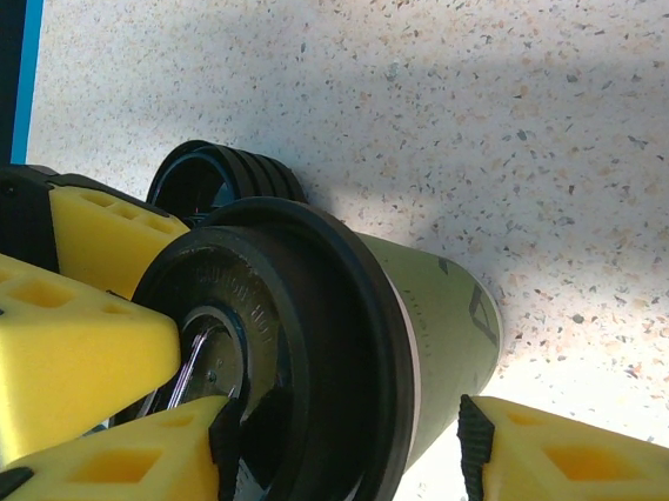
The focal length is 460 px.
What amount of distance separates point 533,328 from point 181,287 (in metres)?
0.133

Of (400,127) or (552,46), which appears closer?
(552,46)

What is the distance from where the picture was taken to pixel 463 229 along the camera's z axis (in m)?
0.196

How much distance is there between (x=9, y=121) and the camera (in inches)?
21.84

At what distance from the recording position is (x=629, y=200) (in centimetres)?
15.9

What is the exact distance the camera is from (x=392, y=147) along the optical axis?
21.9 centimetres

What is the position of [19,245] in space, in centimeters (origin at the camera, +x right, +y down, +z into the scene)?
(-10.5, -0.2, 15.4)

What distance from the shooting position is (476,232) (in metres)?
0.193

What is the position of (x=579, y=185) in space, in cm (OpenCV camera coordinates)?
(9.1, -2.4, 16.9)

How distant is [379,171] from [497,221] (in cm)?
6.4

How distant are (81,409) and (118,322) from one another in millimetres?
19

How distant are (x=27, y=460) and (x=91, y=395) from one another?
3.1 cm

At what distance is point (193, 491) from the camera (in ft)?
0.227

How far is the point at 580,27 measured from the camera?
0.170 m

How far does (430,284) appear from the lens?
13.3cm

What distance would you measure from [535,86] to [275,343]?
0.494ft

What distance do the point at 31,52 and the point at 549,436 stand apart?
645 millimetres

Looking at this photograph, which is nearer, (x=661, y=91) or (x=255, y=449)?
(x=255, y=449)

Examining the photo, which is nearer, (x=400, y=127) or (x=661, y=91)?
(x=661, y=91)

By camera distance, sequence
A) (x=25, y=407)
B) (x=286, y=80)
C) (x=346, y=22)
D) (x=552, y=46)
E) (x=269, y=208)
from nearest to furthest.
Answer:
1. (x=25, y=407)
2. (x=269, y=208)
3. (x=552, y=46)
4. (x=346, y=22)
5. (x=286, y=80)

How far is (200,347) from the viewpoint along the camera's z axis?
11.2 cm

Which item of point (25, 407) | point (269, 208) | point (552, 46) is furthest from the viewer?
point (552, 46)

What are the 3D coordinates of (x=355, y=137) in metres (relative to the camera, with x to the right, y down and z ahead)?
(0.011, -0.057, 0.233)
